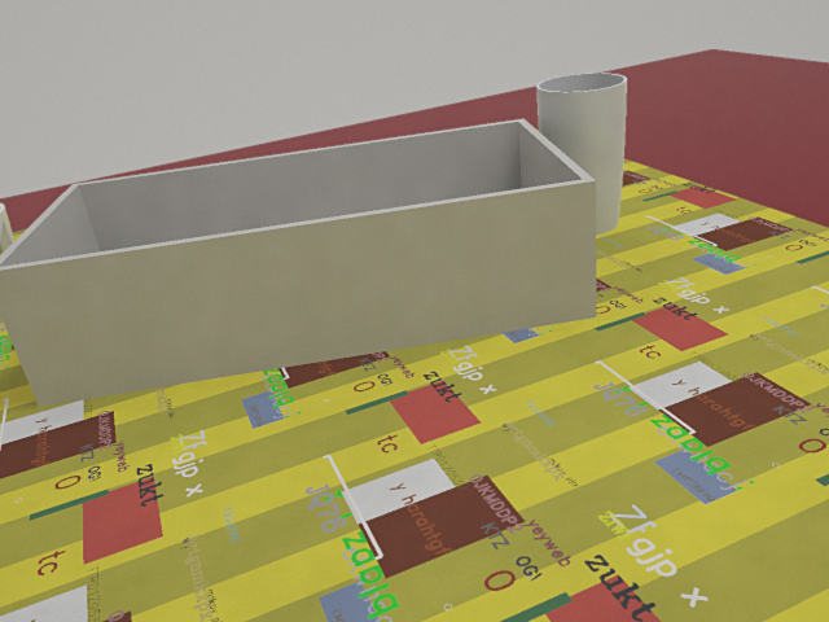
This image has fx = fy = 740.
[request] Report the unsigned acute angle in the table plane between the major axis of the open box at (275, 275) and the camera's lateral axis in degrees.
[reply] 7
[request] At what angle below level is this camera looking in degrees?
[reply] 27
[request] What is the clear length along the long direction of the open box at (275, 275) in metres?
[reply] 0.317
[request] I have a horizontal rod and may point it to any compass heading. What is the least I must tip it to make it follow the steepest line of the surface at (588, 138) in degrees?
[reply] 89
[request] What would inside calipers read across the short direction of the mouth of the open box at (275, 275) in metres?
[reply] 0.147
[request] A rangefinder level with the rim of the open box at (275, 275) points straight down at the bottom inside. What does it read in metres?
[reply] 0.079
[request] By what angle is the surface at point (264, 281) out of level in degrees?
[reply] 90
